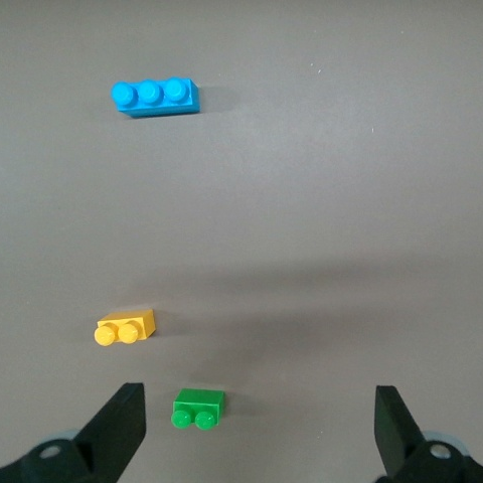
Reading the picture upward from its lower edge, which comes last, the block near (150, 98) or the green brick near (199, 407)?
A: the block B: the green brick

A

Which side of the green brick near (199, 407) is its far side from the gripper, right or left, as the camera sees it?
A: right B: left

B

